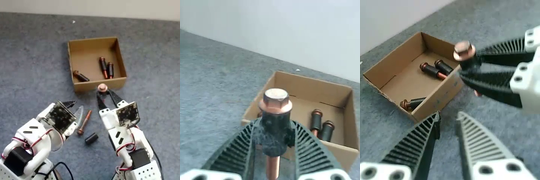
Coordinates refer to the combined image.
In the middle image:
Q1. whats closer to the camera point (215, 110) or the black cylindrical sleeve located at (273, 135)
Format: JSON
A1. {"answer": "black cylindrical sleeve located at (273, 135)"}

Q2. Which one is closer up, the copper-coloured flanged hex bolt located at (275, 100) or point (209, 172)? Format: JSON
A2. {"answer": "point (209, 172)"}

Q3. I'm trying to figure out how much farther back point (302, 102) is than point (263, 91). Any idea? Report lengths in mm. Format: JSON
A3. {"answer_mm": 49}

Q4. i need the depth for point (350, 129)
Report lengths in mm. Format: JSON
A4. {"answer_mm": 253}

